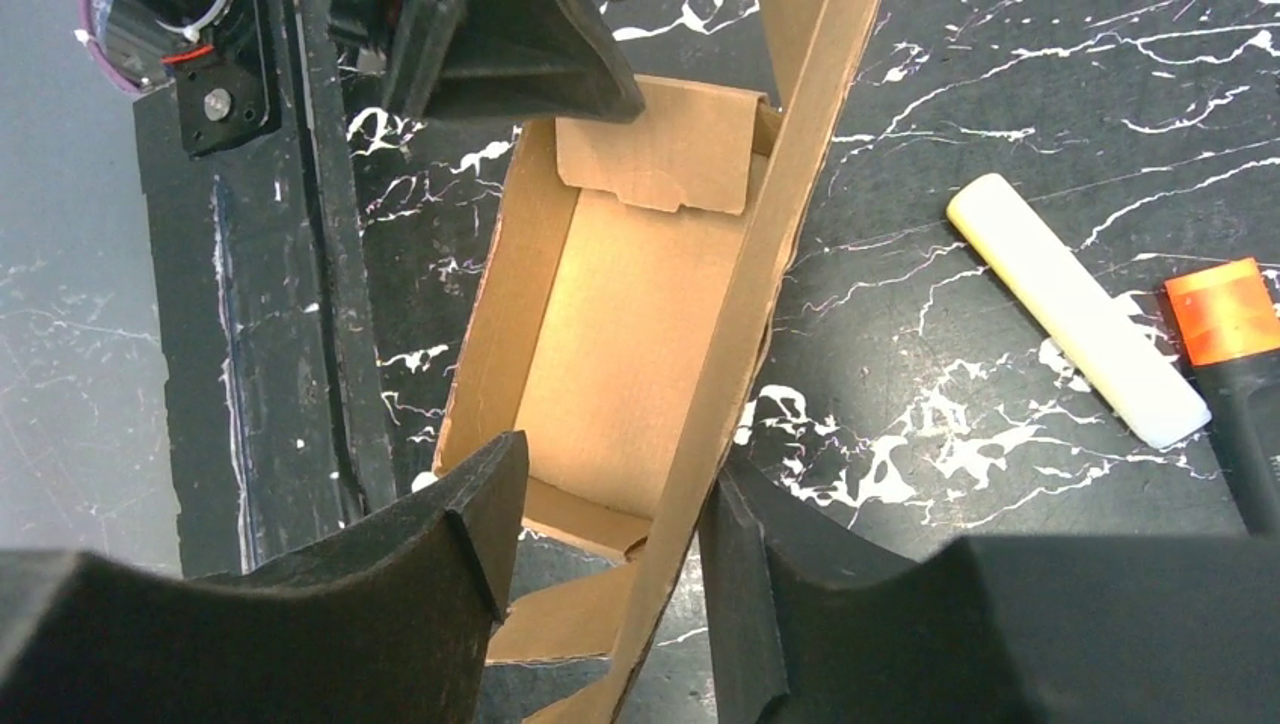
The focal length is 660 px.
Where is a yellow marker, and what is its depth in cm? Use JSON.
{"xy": [1140, 383], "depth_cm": 23.3}
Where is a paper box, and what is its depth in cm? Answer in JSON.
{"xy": [651, 217], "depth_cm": 30.4}
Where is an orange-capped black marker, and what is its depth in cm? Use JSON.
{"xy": [1229, 325], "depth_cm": 22.6}
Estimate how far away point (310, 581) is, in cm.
6.5
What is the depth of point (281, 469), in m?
0.370
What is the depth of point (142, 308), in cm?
40.9
